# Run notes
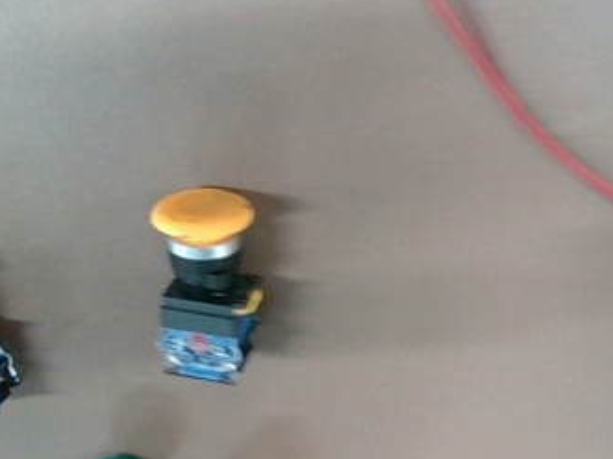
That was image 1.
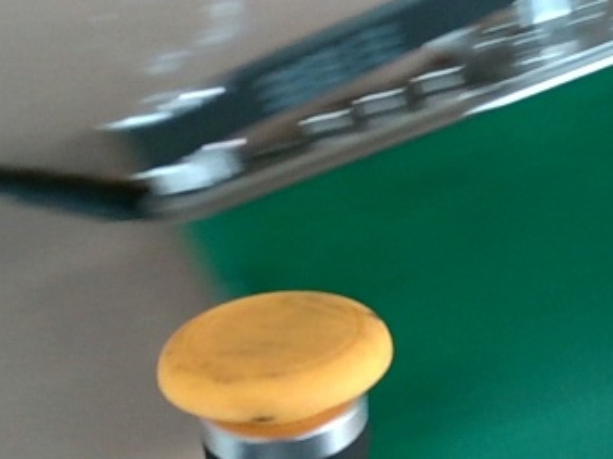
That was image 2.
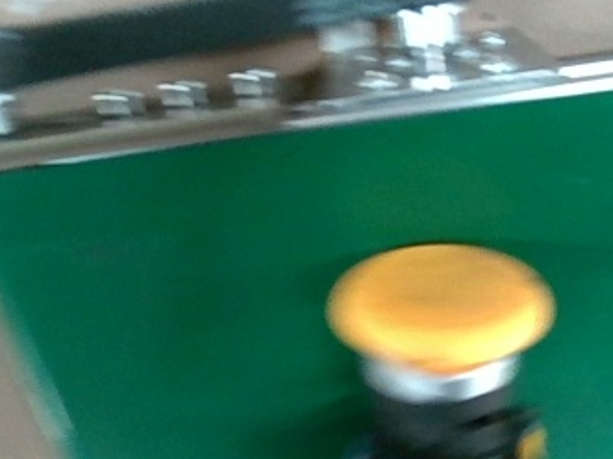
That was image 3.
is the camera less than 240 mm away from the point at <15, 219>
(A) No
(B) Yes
(B) Yes
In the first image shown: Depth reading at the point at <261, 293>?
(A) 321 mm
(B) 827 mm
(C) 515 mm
(A) 321 mm
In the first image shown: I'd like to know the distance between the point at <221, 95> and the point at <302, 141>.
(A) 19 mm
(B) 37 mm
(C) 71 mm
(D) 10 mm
(B) 37 mm
